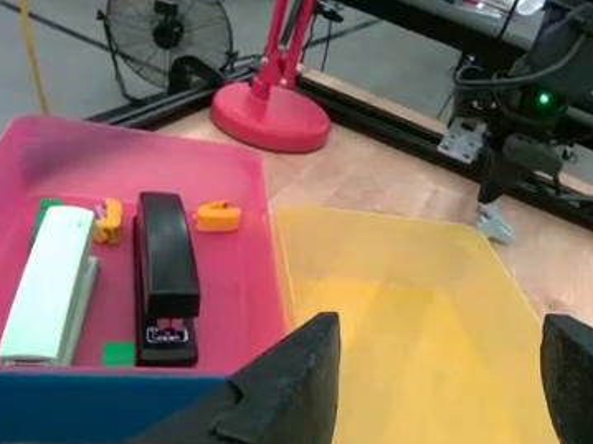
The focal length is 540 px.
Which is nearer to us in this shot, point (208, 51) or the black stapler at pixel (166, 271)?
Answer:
The black stapler at pixel (166, 271).
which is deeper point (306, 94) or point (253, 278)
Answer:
Point (306, 94).
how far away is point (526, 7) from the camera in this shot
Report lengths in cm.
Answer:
100.3 cm.
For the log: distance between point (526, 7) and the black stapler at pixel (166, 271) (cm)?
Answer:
95.9 cm.
